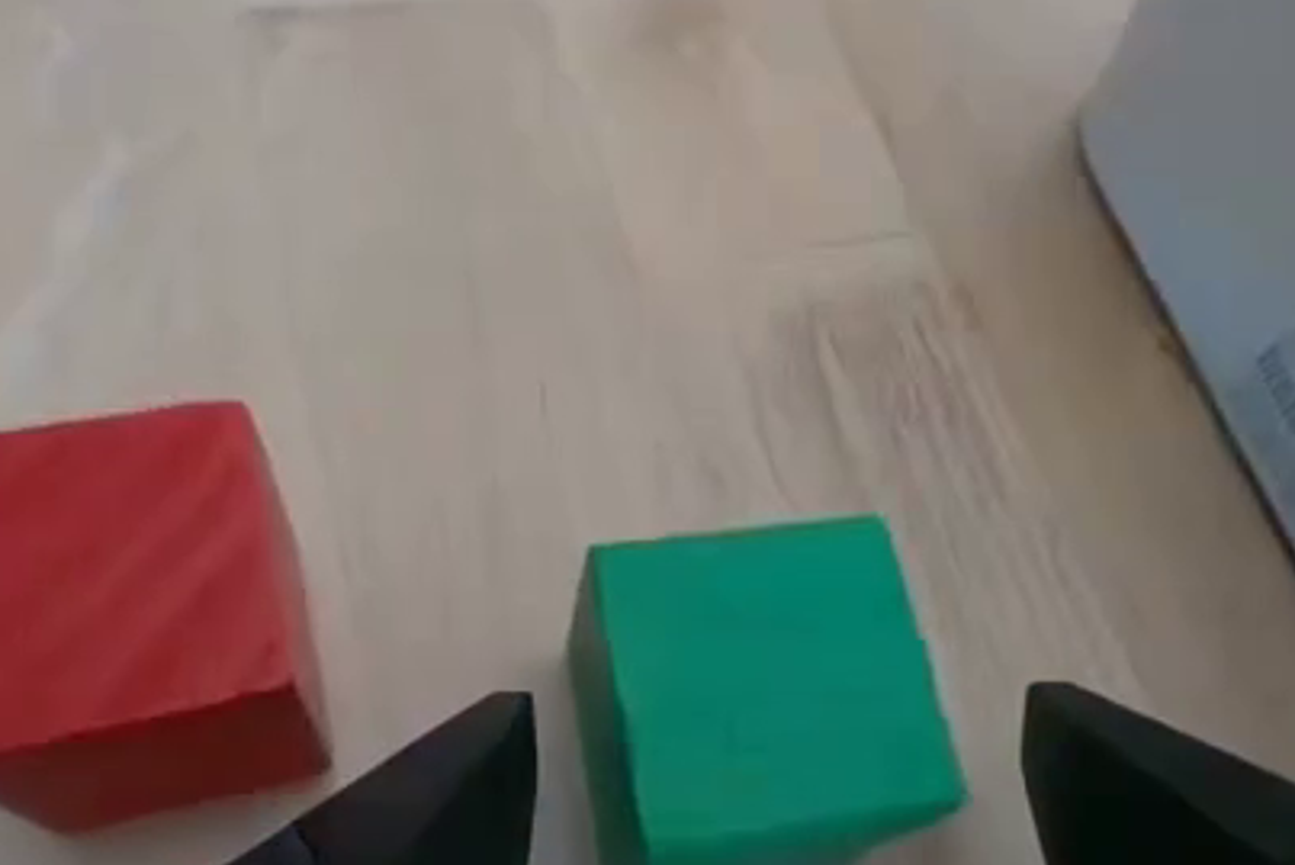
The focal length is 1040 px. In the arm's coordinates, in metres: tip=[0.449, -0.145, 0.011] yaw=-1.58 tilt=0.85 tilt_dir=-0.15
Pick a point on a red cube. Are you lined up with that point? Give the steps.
Red cube: pixel (107, 602)
Spot straight below the gripper: (768, 734)
Offset right in the image ≈ -0.060 m
Offset up in the image ≈ 0.002 m
Image right, in the arm's axes = (cos(yaw), sin(yaw)) = (cos(-1.58), sin(-1.58)) = (-0.009, -1.000)
Image up, in the arm's axes = (-sin(yaw), cos(yaw)) = (1.000, -0.009)
Move = offset right · image right + offset up · image up = -0.060 · (-0.009, -1.000) + 0.002 · (1.000, -0.009) = (0.003, 0.060) m
Goal = tip + move = (0.449, -0.145) + (0.003, 0.060) = (0.452, -0.085) m
Length of the move = √(0.003² + 0.060²) = 0.060 m
Lined up (within 0.02 m)? 0.060 ≥ 0.02, so no
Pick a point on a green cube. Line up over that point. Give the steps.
Green cube: pixel (763, 696)
Spot straight below the gripper: (768, 734)
Offset right in the image ≈ -0.005 m
Offset up in the image ≈ -0.002 m
Image right, in the arm's axes = (cos(yaw), sin(yaw)) = (cos(-1.58), sin(-1.58)) = (-0.009, -1.000)
Image up, in the arm's axes = (-sin(yaw), cos(yaw)) = (1.000, -0.009)
Move = offset right · image right + offset up · image up = -0.005 · (-0.009, -1.000) + (-0.002) · (1.000, -0.009) = (-0.002, 0.005) m
Goal = tip + move = (0.449, -0.145) + (-0.002, 0.005) = (0.447, -0.140) m
Length of the move = √((-0.002)² + 0.005²) = 0.005 m
Lined up already (within 0.02 m)? 0.005 < 0.02, so yes
